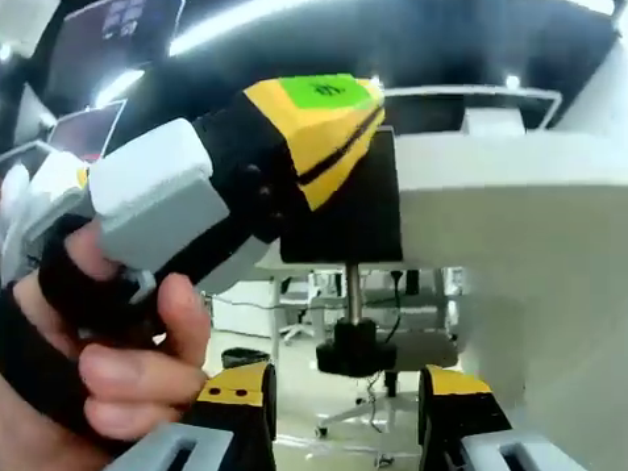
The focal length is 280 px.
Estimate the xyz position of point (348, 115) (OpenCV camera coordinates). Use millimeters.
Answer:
(10, -37, 80)

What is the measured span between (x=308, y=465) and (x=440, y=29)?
3389mm

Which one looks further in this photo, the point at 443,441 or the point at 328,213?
the point at 328,213

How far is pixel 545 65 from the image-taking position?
6.311 ft

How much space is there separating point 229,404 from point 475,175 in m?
0.12

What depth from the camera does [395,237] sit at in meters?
0.10

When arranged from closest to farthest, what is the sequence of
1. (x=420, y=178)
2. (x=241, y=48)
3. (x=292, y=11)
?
(x=420, y=178) < (x=292, y=11) < (x=241, y=48)

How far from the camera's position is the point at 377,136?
109 millimetres

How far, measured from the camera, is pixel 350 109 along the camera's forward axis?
3.14 inches

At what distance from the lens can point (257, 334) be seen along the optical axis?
2908 mm

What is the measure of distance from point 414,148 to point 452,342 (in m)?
0.98

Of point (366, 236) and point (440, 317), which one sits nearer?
point (366, 236)

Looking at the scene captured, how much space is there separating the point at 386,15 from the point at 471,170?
111.77 inches

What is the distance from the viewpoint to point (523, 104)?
2644 mm

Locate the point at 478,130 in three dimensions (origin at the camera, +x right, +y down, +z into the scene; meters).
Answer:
(1.987, -1.306, 2.804)

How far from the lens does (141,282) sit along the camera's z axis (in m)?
0.07

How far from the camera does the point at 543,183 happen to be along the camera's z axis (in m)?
0.09

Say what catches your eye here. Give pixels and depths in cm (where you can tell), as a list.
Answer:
- black fixture [357,213]: 10.8 cm
- office chair [423,351]: 85.5 cm
- black knob [354,351]: 10.6 cm
- white desk [548,220]
